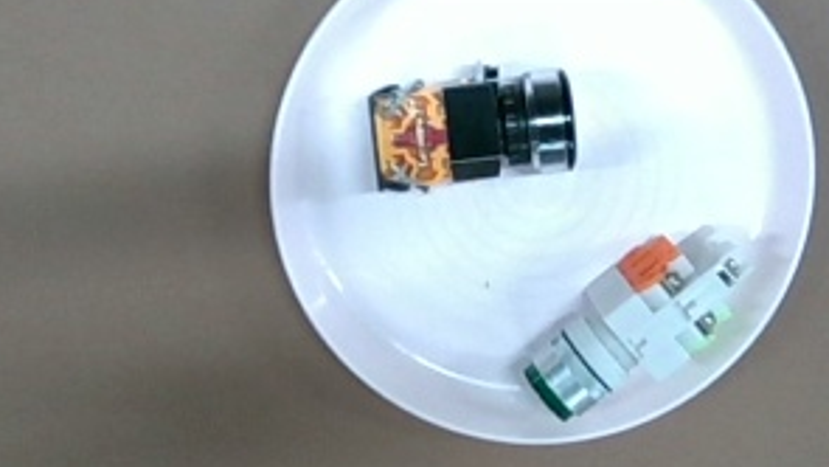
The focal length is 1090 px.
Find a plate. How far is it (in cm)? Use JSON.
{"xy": [428, 291], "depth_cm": 39.1}
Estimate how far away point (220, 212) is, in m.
0.39
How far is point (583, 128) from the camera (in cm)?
38.1
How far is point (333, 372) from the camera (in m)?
0.40
